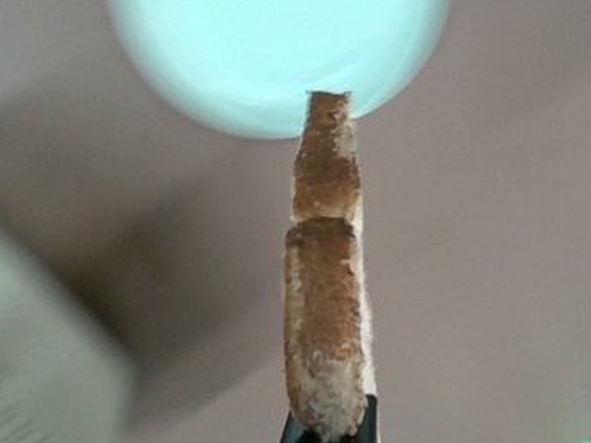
Find the depth of pixel 207,198. In cm, please. Use a full sentence. -> The picture puts pixel 207,198 at a depth of 49.0 centimeters.
Checking: how far is pixel 535,242 from pixel 153,73 in cm? Use a full sentence. -> The distance from pixel 535,242 to pixel 153,73 is 32.5 centimeters.
What's the z-distance of pixel 522,369 from the camera in cm? Use a full sentence. -> The distance between the lens and pixel 522,369 is 57.5 centimeters.
When you look at this photo, can you tell me which of the two, pixel 535,242 or pixel 270,19, is positioned farther away from the camera that took it? Use a full sentence. -> Of the pair pixel 535,242 and pixel 270,19, the one farther out is pixel 535,242.
checking depth order, pixel 446,342 or pixel 153,73 nearer the camera? Use a full sentence. -> Between pixel 446,342 and pixel 153,73, the one more in the foreground is pixel 153,73.
How far away from the viewer does pixel 320,352 sit in cm? Use a full sentence. -> The range from the camera to pixel 320,352 is 13.1 centimeters.
What is the true 3D distance from pixel 207,198 to pixel 270,19 in cm? Use a full sentence. -> Going straight from pixel 207,198 to pixel 270,19 covers 13.8 centimeters.
